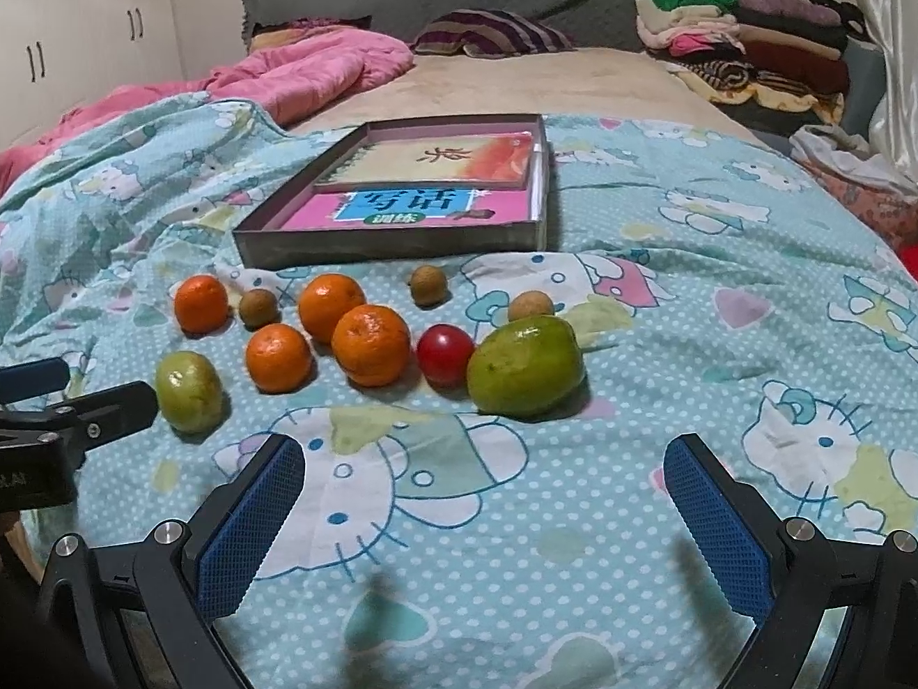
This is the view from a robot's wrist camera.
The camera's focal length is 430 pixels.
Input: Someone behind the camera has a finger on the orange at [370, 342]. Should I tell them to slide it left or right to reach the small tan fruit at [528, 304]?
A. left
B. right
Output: B
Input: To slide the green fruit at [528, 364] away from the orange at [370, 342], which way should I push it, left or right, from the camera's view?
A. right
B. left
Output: A
